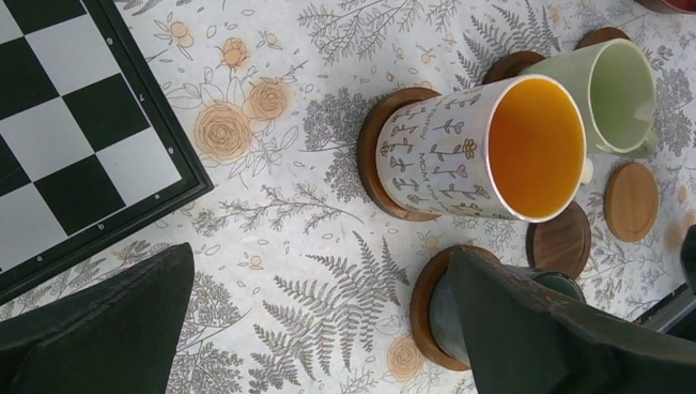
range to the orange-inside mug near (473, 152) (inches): 10
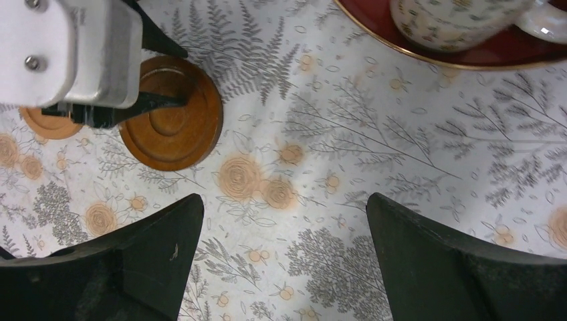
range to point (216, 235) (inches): 11
